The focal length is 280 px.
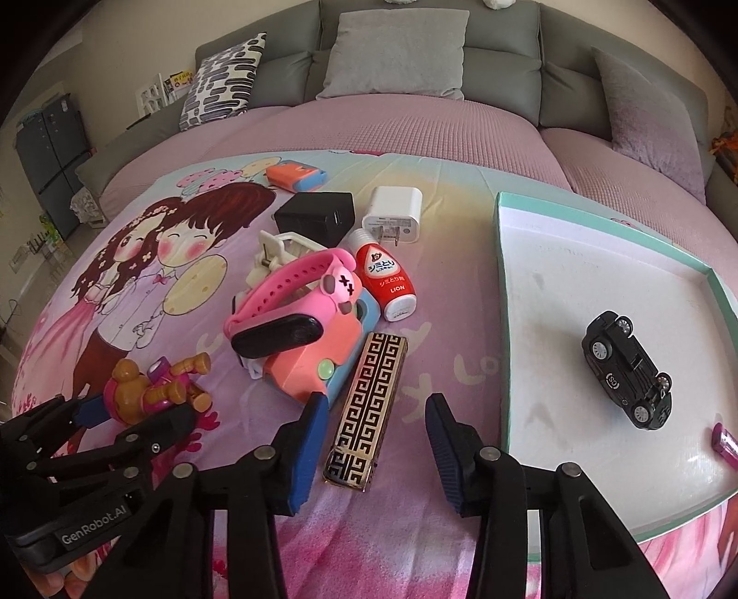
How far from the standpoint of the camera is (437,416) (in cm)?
9.5

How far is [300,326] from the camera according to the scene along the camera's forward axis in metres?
0.107

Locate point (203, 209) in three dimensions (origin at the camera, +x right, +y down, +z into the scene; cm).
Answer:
(-19.6, -13.3, 26.3)

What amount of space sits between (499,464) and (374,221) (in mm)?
177

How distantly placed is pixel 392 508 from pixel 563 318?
150 millimetres

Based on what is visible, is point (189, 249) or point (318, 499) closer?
point (318, 499)

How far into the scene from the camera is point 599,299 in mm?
158

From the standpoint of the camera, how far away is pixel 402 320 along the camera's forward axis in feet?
0.550

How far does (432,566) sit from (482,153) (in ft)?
1.465

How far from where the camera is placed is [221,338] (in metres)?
0.168

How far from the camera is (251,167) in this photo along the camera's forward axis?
32.2cm

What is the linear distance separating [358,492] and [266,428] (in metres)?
0.058

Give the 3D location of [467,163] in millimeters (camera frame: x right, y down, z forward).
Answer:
(116, -200, 297)

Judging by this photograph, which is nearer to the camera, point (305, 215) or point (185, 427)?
point (185, 427)

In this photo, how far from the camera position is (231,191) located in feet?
0.915

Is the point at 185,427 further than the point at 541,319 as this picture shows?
No

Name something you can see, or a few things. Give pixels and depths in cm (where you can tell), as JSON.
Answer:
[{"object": "black toy car", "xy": [627, 373]}, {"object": "pink watch", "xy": [286, 304]}, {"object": "black charger", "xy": [318, 216], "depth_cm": 18.7}, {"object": "white charger", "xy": [392, 214], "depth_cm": 19.2}, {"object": "red bottle", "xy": [388, 281], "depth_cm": 16.2}, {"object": "teal-rimmed white tray", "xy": [508, 322], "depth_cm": 12.3}]

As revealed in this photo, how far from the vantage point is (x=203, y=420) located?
0.444ft
